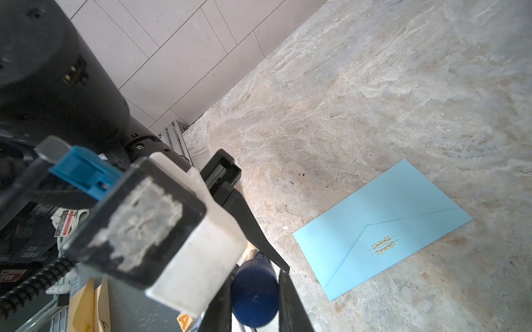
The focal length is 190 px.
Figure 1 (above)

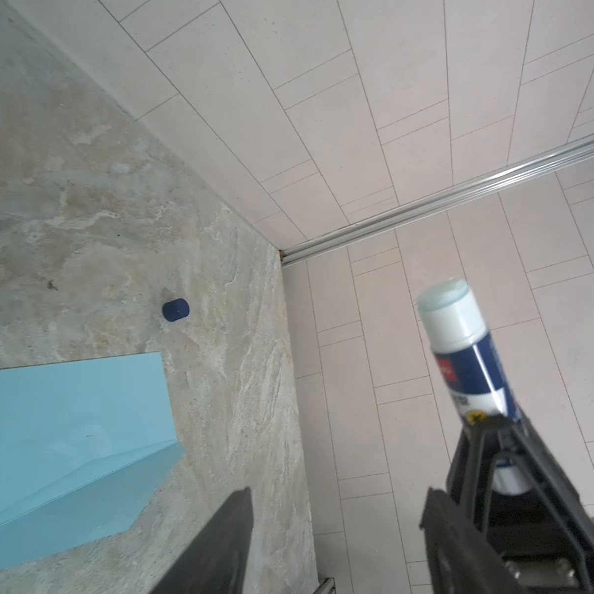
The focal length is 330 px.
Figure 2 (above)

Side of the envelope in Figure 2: left.
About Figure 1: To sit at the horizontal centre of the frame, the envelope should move left.
